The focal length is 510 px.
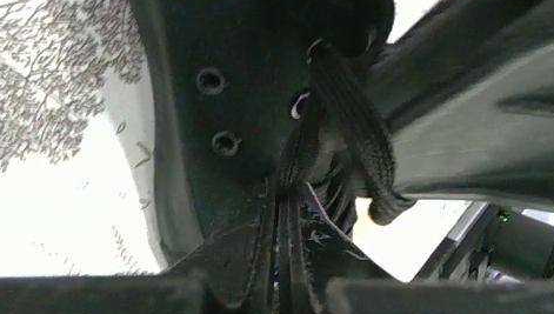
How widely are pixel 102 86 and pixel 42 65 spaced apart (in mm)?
20

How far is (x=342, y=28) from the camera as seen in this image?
13.0 cm

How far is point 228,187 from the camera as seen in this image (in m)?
0.153

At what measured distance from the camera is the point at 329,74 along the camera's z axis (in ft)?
0.397

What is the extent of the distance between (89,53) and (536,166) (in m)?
0.123

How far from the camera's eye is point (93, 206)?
167mm

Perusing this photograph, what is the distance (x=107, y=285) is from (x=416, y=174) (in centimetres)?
8.4

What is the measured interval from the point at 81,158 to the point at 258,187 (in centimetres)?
6.1

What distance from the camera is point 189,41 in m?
0.127

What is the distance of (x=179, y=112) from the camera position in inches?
5.47

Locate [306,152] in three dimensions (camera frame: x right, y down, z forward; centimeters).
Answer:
(0.8, -0.1, 13.4)

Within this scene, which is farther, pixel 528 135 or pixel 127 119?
pixel 127 119

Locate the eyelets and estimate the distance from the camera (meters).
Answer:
(211, 81), 0.134 meters

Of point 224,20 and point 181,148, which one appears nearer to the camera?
point 224,20

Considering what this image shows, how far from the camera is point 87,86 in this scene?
151 mm

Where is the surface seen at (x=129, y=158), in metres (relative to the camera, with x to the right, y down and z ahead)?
(-0.049, 0.000, 0.171)

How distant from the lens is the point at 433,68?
101mm

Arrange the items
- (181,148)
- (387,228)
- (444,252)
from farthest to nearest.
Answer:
(444,252), (387,228), (181,148)
